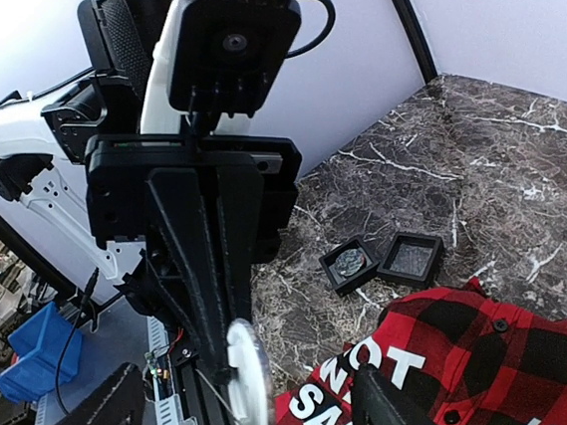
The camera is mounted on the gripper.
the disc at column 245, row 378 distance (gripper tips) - 0.004 metres
